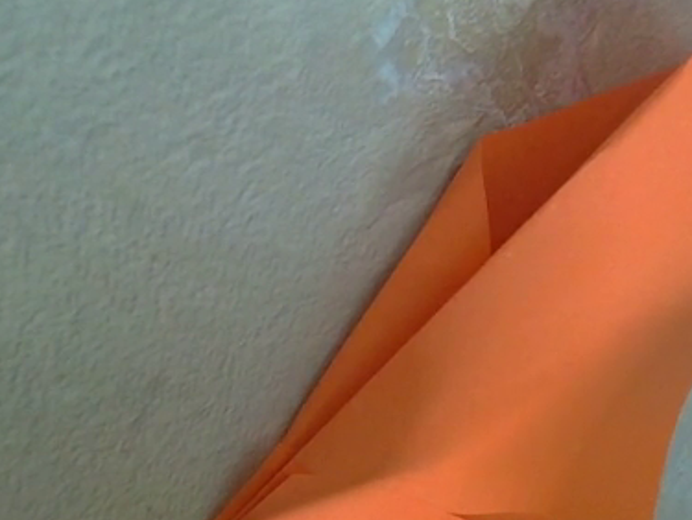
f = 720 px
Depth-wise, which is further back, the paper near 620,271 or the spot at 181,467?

paper near 620,271

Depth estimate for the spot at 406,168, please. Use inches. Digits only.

3.4

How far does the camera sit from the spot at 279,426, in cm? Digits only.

8.6

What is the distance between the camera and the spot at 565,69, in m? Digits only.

0.099

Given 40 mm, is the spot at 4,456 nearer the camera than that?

no

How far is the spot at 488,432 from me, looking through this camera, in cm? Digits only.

10.9

